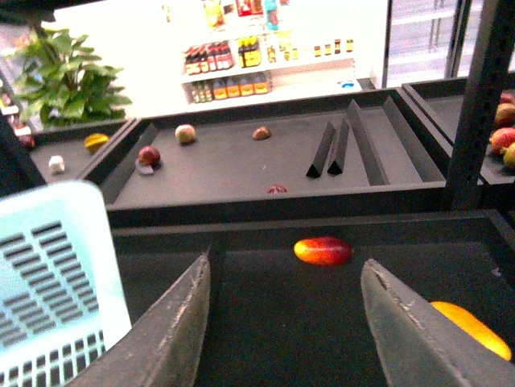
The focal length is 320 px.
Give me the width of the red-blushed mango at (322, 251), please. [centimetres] Approx. 6.2cm.
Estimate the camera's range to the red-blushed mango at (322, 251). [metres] Approx. 0.685m.
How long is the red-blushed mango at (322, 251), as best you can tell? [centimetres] Approx. 12.6cm.
